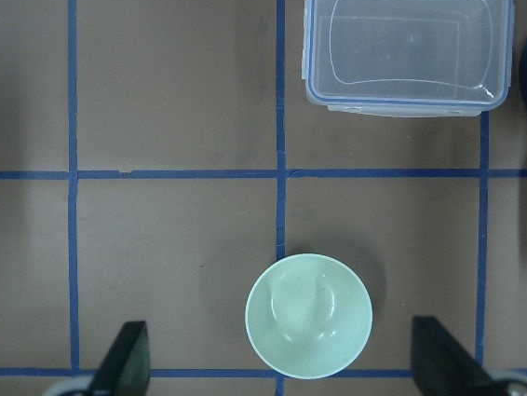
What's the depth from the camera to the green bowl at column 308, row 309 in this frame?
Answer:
It's roughly 50.3 cm from the lens.
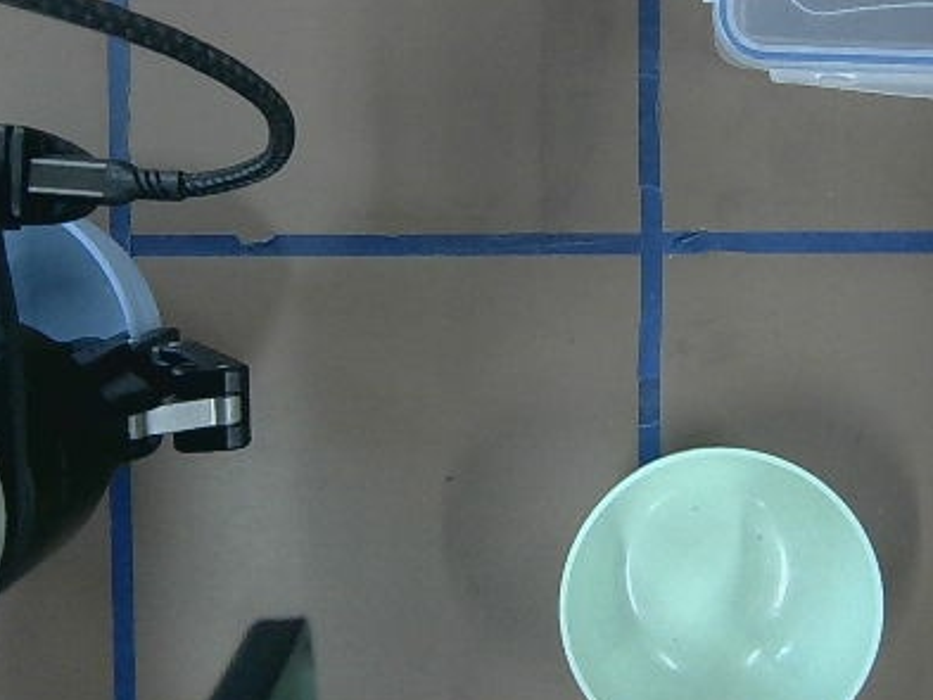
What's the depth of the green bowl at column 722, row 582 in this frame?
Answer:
It's roughly 50.2 cm from the lens.
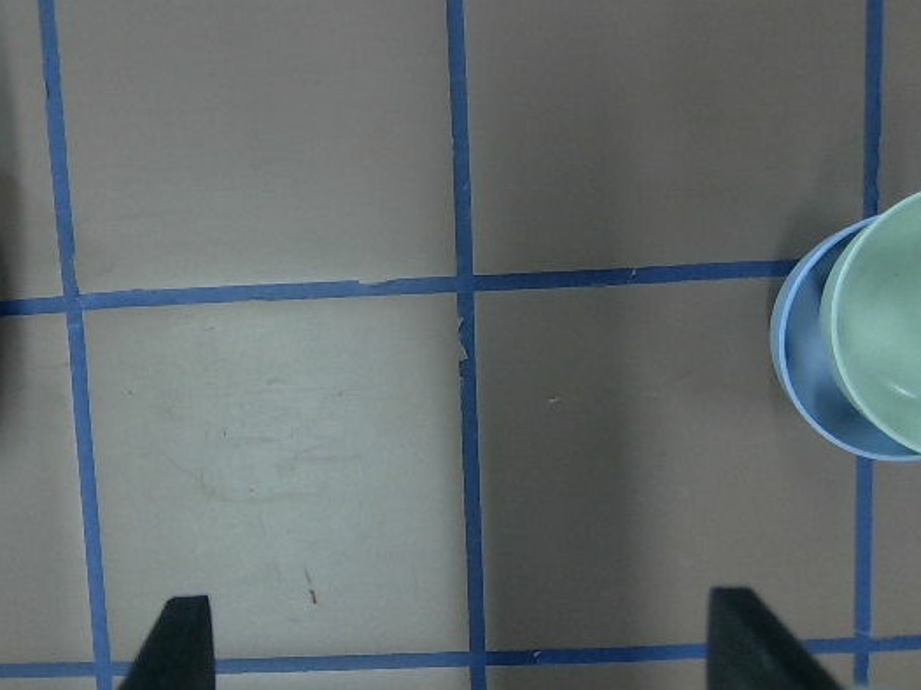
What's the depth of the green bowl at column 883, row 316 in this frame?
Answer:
It's roughly 47.3 cm from the lens.
